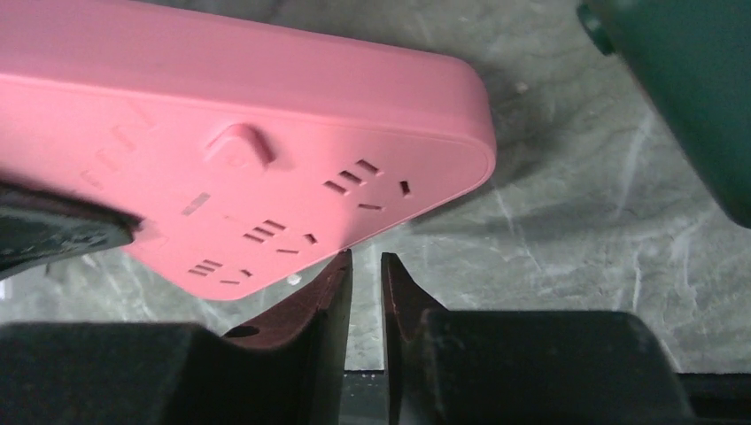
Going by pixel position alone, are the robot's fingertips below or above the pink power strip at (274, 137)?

below

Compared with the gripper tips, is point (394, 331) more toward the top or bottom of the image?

bottom

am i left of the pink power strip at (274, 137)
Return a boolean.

false

